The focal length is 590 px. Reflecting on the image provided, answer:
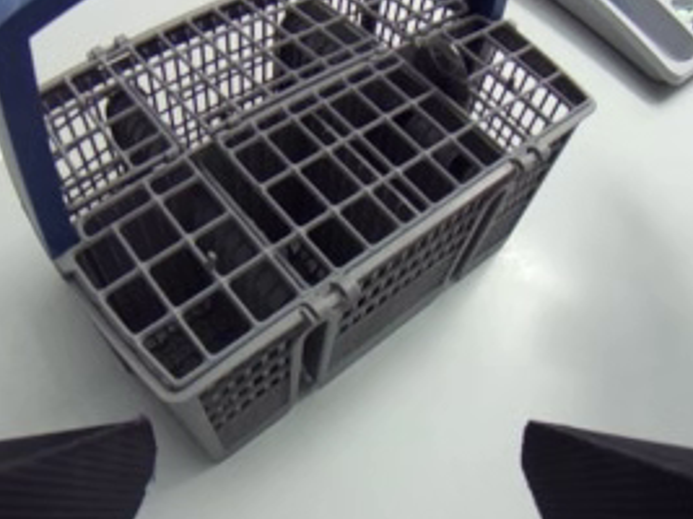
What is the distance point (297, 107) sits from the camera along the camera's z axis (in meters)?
0.221

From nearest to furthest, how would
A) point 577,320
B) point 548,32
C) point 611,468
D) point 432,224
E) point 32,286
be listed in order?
point 611,468 < point 432,224 < point 32,286 < point 577,320 < point 548,32

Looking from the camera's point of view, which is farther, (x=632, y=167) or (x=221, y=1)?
(x=632, y=167)

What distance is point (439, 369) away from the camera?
29.9 cm

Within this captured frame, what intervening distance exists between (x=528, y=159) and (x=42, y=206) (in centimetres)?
17.1

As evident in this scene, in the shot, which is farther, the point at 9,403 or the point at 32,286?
the point at 32,286

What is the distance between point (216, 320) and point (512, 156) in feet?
0.411

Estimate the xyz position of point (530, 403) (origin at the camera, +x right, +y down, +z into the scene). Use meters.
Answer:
(0.098, 0.075, 0.294)

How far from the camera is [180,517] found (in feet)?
0.811

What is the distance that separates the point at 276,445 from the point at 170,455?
2.05 inches

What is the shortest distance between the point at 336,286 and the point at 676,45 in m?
0.471

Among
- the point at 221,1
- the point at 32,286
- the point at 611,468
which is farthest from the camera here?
the point at 32,286

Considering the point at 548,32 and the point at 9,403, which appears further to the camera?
the point at 548,32

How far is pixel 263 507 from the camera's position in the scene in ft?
0.836

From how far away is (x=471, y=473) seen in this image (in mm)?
273

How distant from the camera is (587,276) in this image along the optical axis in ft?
1.112

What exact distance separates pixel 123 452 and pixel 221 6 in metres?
0.215

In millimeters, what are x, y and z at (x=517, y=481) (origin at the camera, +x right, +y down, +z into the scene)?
(87, 111, 273)

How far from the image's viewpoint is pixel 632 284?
34.0 centimetres

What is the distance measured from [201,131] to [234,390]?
9.4 centimetres

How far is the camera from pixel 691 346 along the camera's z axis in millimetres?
322

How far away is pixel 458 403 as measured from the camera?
29.0 centimetres

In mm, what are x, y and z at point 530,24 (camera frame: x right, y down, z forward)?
(159, -204, 464)
